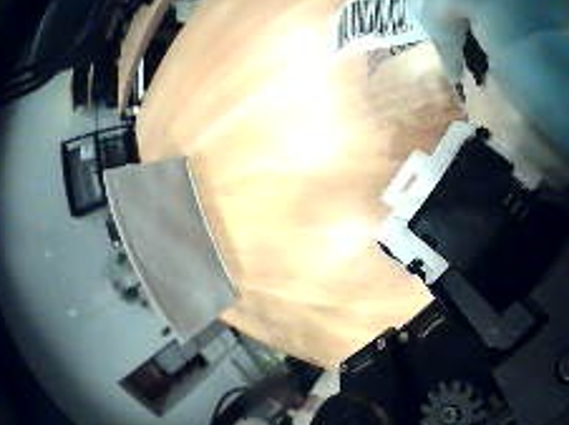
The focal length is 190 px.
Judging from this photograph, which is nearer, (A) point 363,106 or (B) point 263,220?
(A) point 363,106

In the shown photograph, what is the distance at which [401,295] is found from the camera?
16.2 cm

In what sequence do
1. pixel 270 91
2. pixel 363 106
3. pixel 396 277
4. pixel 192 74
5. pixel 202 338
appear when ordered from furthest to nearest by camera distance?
pixel 202 338 → pixel 192 74 → pixel 270 91 → pixel 396 277 → pixel 363 106

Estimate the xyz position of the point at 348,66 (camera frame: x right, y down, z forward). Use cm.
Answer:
(4.8, -12.3, 12.6)

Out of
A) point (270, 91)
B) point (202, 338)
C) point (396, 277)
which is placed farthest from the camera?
point (202, 338)

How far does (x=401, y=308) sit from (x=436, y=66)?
231 mm

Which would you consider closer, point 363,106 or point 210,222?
point 363,106

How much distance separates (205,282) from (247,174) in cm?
23.6

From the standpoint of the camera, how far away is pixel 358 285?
19.3 cm

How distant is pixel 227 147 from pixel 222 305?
30.6 centimetres

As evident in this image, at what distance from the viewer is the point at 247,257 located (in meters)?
0.32

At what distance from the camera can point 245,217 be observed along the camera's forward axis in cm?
28.3

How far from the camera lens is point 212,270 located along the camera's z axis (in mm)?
365

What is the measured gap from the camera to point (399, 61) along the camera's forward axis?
0.326 ft

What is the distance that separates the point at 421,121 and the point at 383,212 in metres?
0.08

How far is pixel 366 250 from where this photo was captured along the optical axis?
173mm

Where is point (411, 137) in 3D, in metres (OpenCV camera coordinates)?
(0.094, -0.059, 0.115)

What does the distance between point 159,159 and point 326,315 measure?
0.55 meters

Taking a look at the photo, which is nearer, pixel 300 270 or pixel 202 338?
pixel 300 270

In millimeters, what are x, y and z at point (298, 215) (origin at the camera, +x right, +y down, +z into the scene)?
(15, 3, 215)

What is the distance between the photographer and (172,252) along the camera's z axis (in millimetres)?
314

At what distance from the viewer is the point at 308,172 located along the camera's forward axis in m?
0.19
